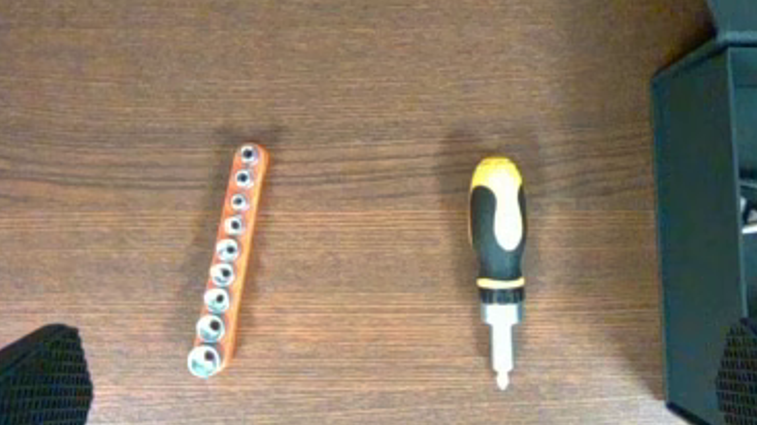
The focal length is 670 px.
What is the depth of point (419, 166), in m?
0.375
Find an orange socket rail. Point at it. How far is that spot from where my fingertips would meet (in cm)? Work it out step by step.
Where the fingertips would meet: at (402, 358), depth: about 9.5 cm
Orange socket rail: at (221, 312), depth: about 34.4 cm
Forward = object depth - fingertip depth = 34.4 - 9.5 = 24.9 cm
Right of the fingertips: about -9.5 cm
Down from the fingertips: about 6.5 cm
Distance = sqrt(forward^2 + right^2 + down^2) = sqrt(24.9^2 + (-9.5)^2 + 6.5^2) = 27.4 cm
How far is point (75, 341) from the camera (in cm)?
9.5
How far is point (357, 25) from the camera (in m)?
0.387
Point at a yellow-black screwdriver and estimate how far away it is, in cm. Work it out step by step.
Location: (496, 182)
Opposite edges: (498, 157), (498, 384)
Apparent size = 384 - 157 = 227 px
Actual size: about 11.9 cm
Depth = focal length * actual size / apparent size = 670 * 11.9 / 227 = 35.1 cm
